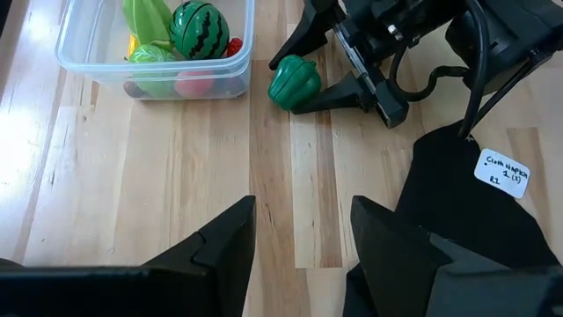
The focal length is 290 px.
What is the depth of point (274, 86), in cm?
29.1
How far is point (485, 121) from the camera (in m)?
0.299
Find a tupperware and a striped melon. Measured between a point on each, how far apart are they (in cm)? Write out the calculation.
Tupperware: pixel (106, 75), depth ≈ 25.7 cm
Striped melon: pixel (198, 29), depth ≈ 27.9 cm
Offset across the image ≈ 9.3 cm
Depth offset = 27.9 - 25.7 = 2.2 cm
Total distance = √(offset across the image² + depth offset²) = √(9.3² + 2.2²) = 9.6 cm
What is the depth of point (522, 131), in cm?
29.3
